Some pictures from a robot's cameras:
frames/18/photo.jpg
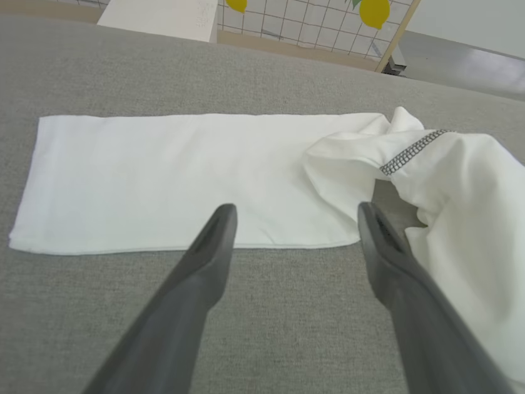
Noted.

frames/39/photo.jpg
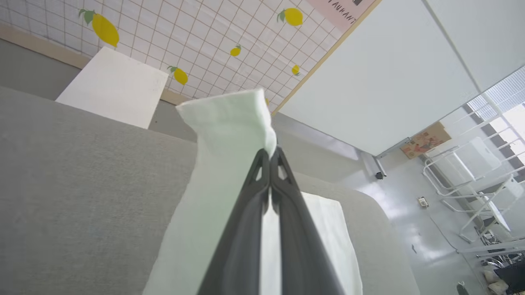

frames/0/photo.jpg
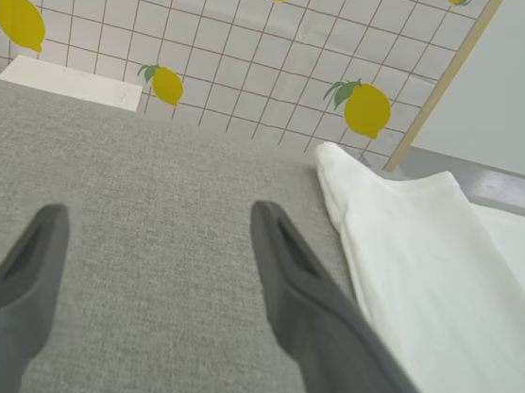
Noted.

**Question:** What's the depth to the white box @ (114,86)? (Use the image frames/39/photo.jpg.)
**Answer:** Approx. 57.7 centimetres.

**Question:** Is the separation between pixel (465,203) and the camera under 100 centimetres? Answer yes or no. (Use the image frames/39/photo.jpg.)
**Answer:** No.

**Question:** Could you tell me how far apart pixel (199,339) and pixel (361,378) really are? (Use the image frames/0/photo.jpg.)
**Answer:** Approx. 9.0 centimetres.

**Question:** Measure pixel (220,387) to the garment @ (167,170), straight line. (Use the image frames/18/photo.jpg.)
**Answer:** Approx. 13.6 centimetres.

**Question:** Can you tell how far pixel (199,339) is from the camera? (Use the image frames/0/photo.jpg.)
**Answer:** Approx. 15.5 centimetres.

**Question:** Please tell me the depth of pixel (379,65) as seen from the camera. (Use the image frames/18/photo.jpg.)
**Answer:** Approx. 80.2 centimetres.

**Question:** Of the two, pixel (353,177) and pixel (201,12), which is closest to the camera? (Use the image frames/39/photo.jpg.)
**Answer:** Pixel (201,12).

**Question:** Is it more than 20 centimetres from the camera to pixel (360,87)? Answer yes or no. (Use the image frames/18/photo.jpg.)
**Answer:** Yes.

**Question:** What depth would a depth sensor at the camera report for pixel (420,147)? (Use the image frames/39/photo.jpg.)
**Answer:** Approx. 231.4 centimetres.

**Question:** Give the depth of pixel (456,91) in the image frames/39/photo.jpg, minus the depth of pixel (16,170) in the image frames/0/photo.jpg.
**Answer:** 94.0 centimetres.

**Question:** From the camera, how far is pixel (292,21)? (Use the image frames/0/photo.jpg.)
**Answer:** Approx. 69.6 centimetres.

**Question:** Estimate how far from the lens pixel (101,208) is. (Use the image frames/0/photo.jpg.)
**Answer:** Approx. 18.5 centimetres.

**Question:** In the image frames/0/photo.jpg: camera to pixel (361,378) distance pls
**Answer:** Approx. 7.4 centimetres.

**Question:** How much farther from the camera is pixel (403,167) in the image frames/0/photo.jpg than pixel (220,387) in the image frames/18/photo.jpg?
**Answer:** 91.7 centimetres.

